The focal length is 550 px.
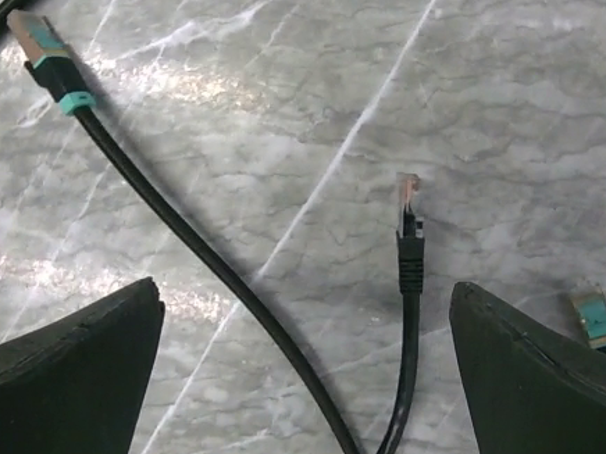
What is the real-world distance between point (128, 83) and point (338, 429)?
162 millimetres

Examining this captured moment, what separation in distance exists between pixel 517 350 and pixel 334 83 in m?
0.14

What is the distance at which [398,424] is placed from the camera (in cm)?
21.6

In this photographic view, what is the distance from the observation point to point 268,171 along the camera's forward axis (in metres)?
0.22

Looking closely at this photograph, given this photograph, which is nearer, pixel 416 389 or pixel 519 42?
pixel 519 42

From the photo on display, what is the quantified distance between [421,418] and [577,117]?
13.5 cm

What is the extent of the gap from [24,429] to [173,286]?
5.53 inches

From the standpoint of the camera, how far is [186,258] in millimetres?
224

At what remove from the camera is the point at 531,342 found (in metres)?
0.10

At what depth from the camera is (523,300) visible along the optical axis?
0.702ft

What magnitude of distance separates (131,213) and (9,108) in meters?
0.06

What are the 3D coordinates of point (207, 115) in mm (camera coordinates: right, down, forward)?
(-37, -43, 215)

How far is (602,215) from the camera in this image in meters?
0.21

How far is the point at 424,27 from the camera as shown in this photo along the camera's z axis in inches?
8.01

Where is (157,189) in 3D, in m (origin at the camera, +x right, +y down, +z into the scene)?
(-0.058, -0.015, 0.221)

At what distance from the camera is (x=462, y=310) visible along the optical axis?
0.14 metres

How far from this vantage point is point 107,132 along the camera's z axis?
0.684 ft

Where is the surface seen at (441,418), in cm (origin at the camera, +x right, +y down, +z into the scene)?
(5.7, 7.9, 22.3)

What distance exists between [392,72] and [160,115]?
9.2cm
